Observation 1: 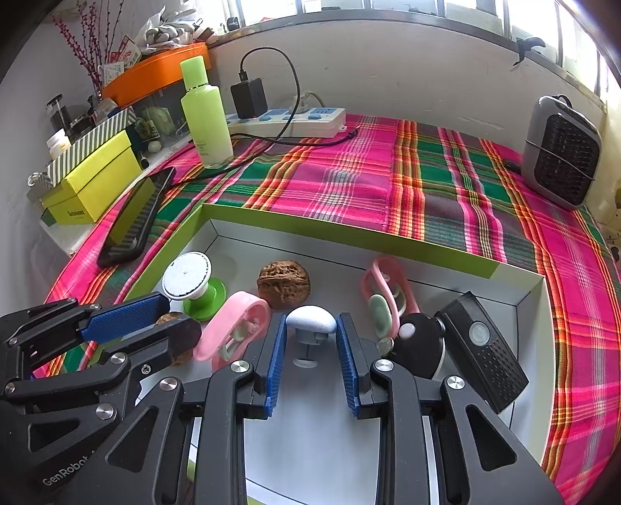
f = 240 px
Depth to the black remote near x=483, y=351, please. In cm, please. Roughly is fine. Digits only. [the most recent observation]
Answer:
9
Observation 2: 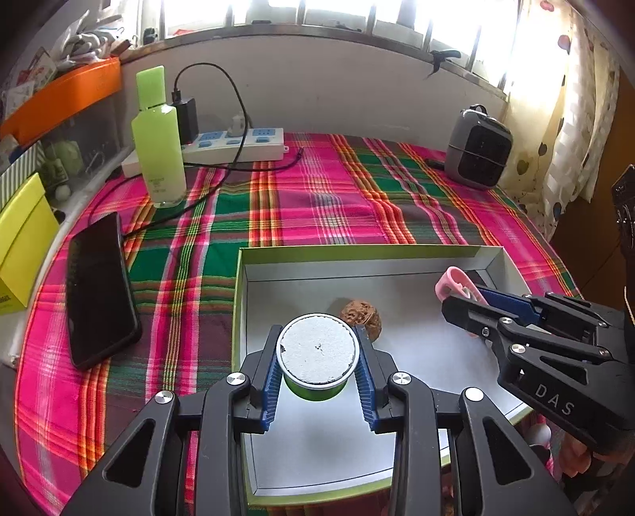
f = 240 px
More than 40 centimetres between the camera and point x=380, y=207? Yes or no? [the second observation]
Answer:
no
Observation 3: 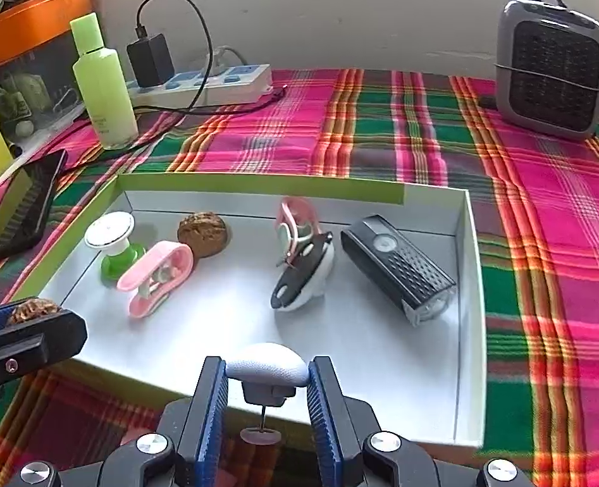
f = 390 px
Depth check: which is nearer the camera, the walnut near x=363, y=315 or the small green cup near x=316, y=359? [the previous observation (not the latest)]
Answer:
small green cup
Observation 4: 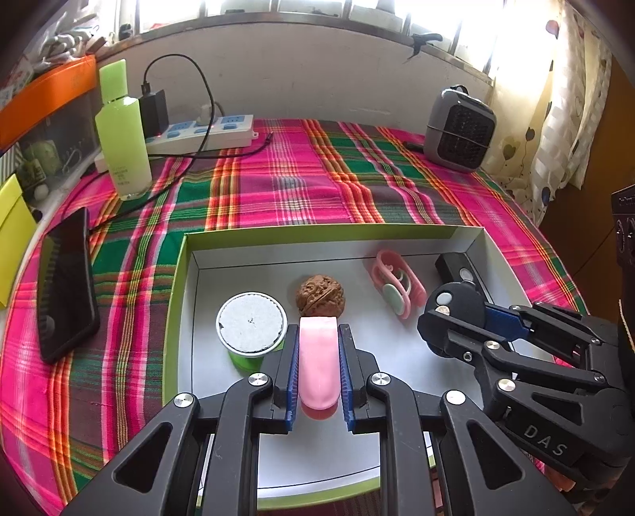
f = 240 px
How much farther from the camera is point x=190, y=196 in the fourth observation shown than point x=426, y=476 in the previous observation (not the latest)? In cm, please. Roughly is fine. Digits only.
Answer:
15
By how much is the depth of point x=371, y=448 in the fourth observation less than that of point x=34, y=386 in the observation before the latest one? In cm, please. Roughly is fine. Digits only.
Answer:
7
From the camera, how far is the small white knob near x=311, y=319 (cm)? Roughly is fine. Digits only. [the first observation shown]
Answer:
11
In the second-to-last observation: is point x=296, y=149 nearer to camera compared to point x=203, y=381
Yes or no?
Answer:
no
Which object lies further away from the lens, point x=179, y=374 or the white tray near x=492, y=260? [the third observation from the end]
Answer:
white tray near x=492, y=260
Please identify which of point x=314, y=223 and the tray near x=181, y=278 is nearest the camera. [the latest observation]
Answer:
tray near x=181, y=278
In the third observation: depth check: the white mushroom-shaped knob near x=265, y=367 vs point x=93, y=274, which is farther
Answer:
point x=93, y=274
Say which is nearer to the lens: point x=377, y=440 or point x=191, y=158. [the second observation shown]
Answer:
point x=377, y=440
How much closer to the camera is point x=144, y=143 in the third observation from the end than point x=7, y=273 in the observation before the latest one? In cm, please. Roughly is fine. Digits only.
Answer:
9
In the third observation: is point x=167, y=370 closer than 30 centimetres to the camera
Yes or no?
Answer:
yes
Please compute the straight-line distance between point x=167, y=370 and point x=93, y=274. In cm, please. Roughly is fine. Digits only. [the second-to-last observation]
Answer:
10
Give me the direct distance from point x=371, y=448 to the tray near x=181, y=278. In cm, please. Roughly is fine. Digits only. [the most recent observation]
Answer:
14
